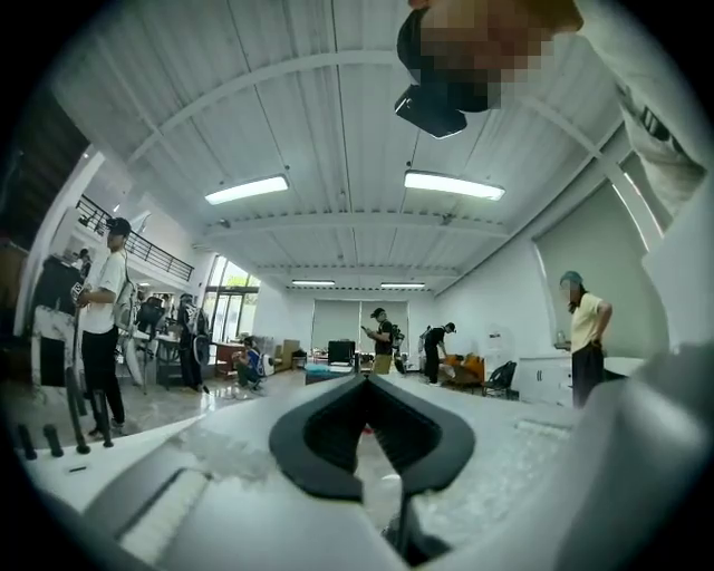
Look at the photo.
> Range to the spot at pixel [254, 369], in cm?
roughly 269 cm
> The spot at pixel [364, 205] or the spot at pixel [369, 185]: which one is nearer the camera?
the spot at pixel [369, 185]
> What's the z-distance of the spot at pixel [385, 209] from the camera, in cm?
roughly 221 cm
